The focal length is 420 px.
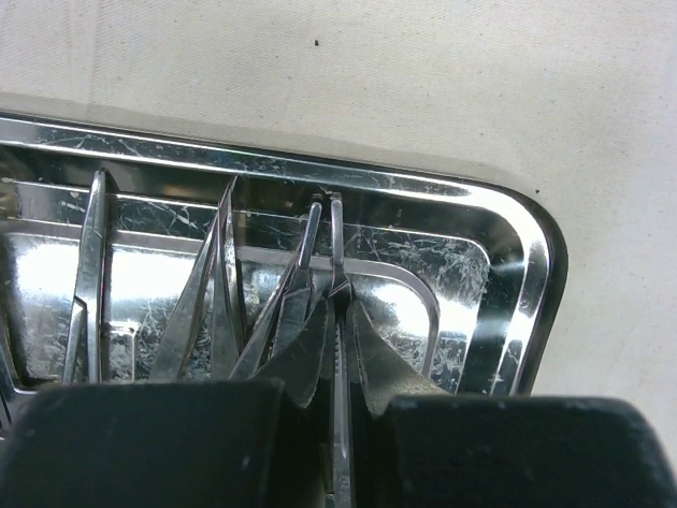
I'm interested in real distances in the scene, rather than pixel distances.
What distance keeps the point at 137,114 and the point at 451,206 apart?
10.4cm

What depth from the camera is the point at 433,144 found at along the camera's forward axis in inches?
5.36

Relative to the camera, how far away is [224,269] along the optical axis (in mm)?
143

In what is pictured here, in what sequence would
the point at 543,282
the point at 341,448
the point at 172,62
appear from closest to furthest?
1. the point at 341,448
2. the point at 172,62
3. the point at 543,282

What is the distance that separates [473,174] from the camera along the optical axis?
140 mm

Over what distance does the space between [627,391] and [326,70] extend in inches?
6.75

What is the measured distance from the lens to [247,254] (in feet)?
0.472

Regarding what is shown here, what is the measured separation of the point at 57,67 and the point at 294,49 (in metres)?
0.070

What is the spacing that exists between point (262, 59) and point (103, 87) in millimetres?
48

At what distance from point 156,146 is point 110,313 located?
0.061 m

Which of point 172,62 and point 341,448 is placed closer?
point 341,448

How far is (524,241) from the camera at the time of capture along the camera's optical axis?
14.4cm

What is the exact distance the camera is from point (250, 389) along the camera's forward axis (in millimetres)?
34

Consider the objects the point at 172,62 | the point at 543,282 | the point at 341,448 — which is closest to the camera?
the point at 341,448

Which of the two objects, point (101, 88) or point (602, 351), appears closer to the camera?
point (101, 88)

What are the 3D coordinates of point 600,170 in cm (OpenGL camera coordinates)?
(8.9, 2.8, -14.1)

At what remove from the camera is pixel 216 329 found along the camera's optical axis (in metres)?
0.148

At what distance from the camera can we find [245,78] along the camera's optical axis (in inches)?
5.04

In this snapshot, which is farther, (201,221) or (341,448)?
(201,221)

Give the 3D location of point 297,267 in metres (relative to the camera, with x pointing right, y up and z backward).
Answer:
(-0.014, -0.005, -0.146)

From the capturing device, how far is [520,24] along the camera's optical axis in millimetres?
127

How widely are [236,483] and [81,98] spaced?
136mm

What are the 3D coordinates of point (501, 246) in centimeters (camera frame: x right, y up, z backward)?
(5.7, 0.3, -14.7)
